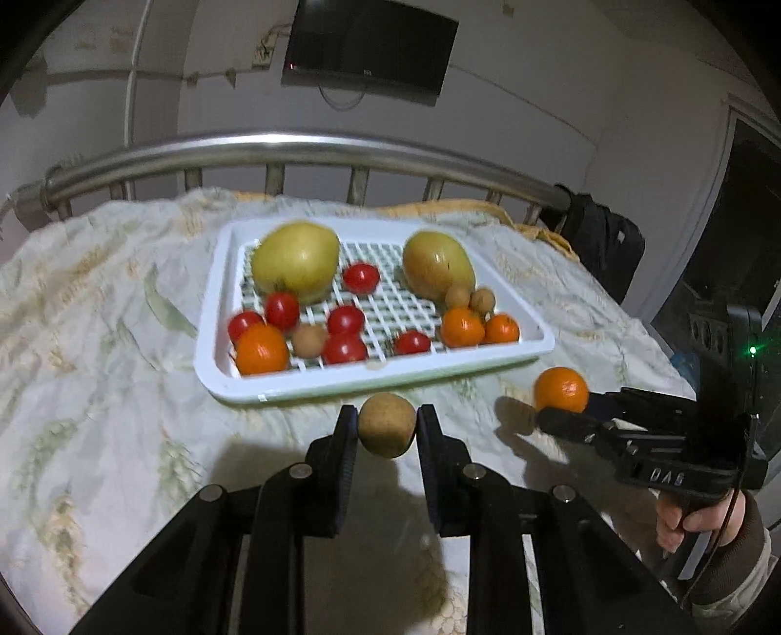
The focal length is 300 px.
What's nearer the camera in this picture, the white slotted tray seen at column 391, row 309 or the small brown-green round fruit seen at column 386, row 417?
Answer: small brown-green round fruit
Do you know how wide the small brown-green round fruit seen at column 386, row 417 is? Give it in metres.
Answer: 0.021
Give me the depth of the steel headboard rail seen at column 188, row 155. Give it in metres.
Answer: 0.308
